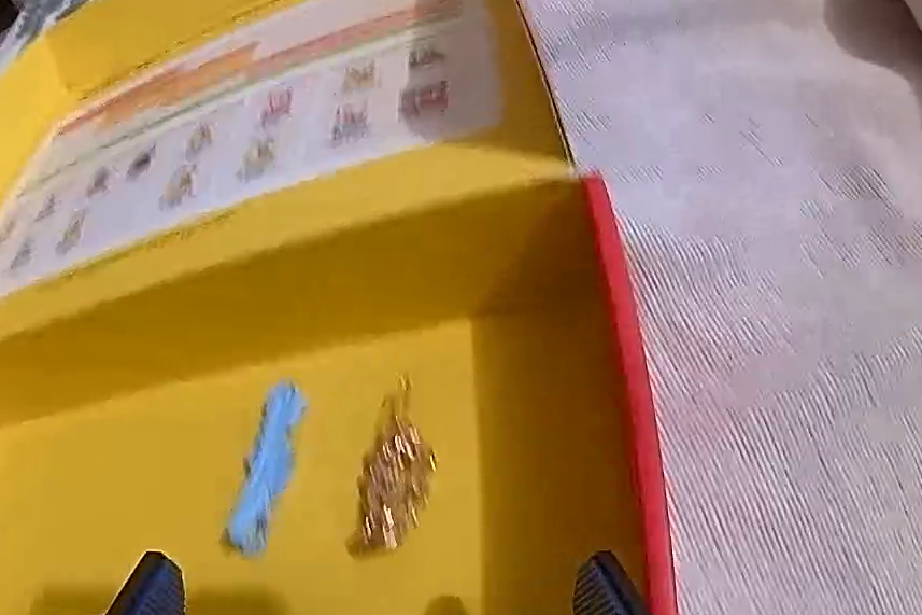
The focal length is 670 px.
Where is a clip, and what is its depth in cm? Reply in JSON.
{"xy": [270, 469], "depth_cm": 21.0}
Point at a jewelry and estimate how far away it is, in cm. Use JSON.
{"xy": [394, 483], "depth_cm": 19.2}
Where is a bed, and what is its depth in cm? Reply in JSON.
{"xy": [873, 348], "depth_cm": 15.5}
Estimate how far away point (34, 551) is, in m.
0.253
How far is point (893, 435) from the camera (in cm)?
14.5
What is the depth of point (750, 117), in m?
0.198
